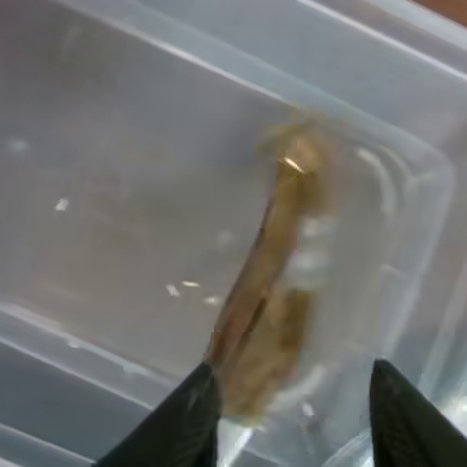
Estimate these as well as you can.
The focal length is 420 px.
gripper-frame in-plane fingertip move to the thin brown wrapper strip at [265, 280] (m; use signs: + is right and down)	[-0.02, 0.05]
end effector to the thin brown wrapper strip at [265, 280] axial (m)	0.13
